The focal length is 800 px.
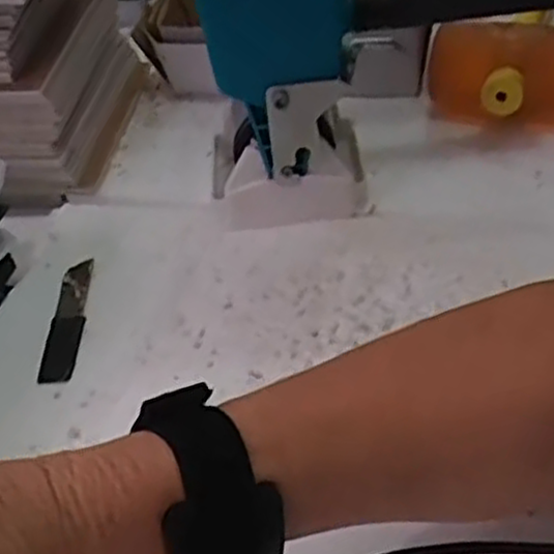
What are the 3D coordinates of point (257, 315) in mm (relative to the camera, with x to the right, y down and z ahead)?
(-12, 23, 483)

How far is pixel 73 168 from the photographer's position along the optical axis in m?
0.607

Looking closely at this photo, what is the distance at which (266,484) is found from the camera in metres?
0.239

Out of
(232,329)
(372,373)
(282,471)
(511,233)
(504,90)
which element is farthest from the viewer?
(504,90)

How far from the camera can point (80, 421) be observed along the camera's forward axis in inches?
17.17

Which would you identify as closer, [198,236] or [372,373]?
[372,373]

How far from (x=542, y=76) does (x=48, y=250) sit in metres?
0.377

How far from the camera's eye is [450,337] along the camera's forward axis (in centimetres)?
27.6

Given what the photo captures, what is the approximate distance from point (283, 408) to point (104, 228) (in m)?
0.344

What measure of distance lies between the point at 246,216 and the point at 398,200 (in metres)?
0.107

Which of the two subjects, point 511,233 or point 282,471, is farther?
point 511,233

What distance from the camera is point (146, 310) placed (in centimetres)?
49.6

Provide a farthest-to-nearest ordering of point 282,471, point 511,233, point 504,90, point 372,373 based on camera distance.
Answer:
point 504,90 → point 511,233 → point 372,373 → point 282,471

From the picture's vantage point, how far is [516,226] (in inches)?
20.66

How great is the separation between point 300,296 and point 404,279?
65 millimetres

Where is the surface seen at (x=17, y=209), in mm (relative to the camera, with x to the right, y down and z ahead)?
(-203, -53, 628)

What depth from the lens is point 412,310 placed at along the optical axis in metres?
0.477

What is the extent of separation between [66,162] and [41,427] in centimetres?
23.7

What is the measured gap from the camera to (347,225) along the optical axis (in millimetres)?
547

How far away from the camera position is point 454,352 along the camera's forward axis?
267 mm

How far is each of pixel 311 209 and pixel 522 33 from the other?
205 millimetres

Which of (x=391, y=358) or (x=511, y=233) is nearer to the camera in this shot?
(x=391, y=358)

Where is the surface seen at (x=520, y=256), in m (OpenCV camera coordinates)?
(0.153, -0.013, 0.500)
